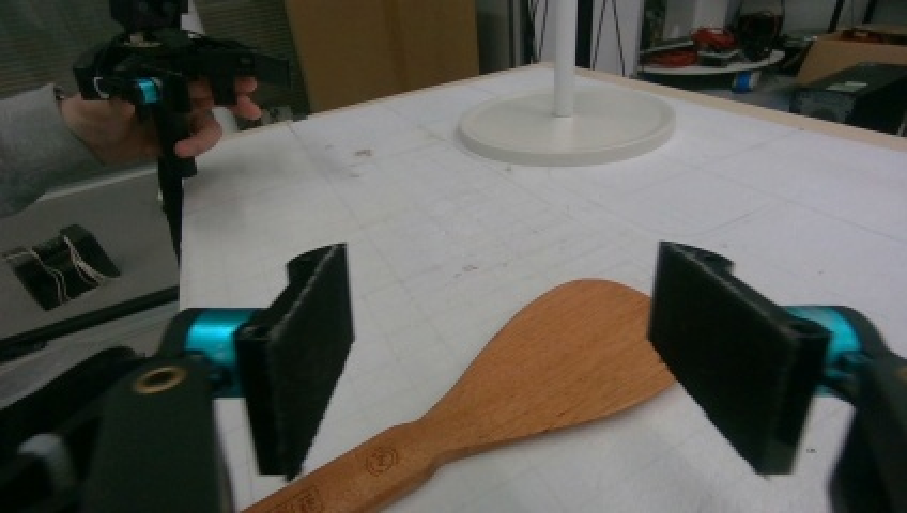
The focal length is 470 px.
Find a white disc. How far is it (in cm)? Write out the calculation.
Position in the image: (619, 125)
Endpoints: (460, 137), (671, 119)
Apparent span = √((671 − 460)² + (137 − 119)²) = 212 px
True span ≈ 19.3 cm
Distance from the camera = focal length × true span / apparent span = 470 × 19.3 / 212 = 42.8 cm
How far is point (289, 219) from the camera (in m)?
0.360
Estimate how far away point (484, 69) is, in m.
2.432
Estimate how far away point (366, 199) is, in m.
0.374
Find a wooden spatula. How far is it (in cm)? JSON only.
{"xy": [567, 366], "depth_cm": 19.6}
